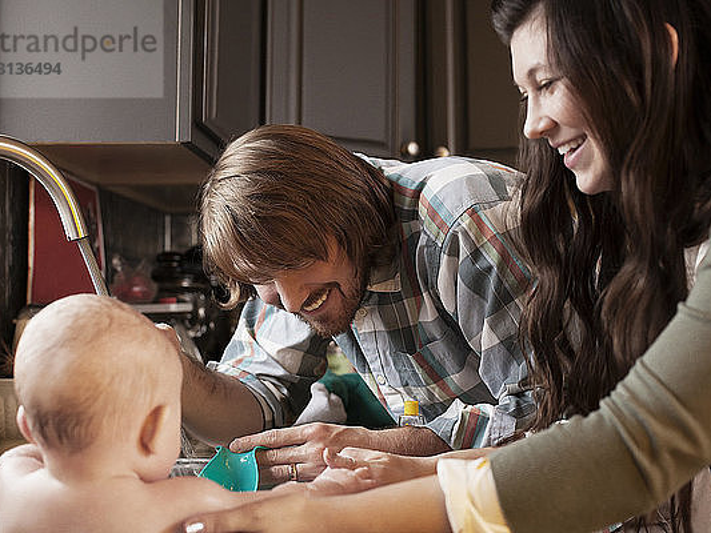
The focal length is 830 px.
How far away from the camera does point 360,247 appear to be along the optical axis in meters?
1.19

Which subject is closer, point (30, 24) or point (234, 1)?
point (30, 24)

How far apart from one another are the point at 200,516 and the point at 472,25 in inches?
73.5

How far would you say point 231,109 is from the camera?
6.03 feet

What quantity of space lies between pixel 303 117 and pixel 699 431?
1697 millimetres

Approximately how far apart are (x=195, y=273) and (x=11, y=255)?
657 millimetres

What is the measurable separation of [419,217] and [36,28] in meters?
0.81

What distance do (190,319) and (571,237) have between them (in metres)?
1.28

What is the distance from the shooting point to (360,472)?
0.79 m

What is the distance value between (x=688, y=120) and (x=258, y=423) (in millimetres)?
861

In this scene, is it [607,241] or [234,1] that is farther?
[234,1]

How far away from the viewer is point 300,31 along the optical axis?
2.14m

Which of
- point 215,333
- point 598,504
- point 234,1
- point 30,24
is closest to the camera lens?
point 598,504

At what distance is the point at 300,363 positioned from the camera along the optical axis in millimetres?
1464

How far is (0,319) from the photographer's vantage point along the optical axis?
1.53 metres

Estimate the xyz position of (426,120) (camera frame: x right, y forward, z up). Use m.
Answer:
(0.19, 2.24, 0.40)

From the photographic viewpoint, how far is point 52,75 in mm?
1515

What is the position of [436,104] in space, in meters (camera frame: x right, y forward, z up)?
(0.22, 2.24, 0.44)

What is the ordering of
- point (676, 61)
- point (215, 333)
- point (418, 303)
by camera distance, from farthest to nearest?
point (215, 333)
point (418, 303)
point (676, 61)

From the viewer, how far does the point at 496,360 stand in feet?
3.73

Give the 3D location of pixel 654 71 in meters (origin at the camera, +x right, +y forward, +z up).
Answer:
(0.26, 0.73, 0.17)

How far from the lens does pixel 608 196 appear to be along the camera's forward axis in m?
0.96

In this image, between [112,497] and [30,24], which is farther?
[30,24]
